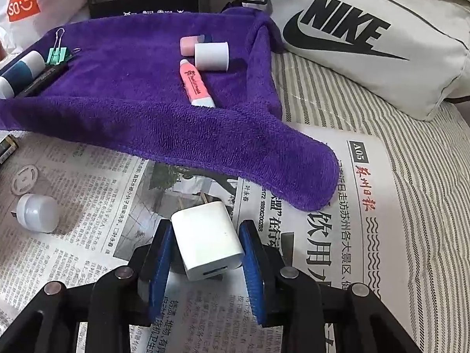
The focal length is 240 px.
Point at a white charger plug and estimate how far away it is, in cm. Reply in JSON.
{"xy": [206, 242], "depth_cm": 10.0}
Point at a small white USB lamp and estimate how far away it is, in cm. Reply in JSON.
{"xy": [38, 213], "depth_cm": 11.2}
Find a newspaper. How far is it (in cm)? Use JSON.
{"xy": [108, 220], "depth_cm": 13.1}
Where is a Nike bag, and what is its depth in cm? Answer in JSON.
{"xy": [369, 21], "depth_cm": 16.4}
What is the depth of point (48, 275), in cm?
10.6
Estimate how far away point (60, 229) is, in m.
0.12
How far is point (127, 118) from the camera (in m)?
0.14
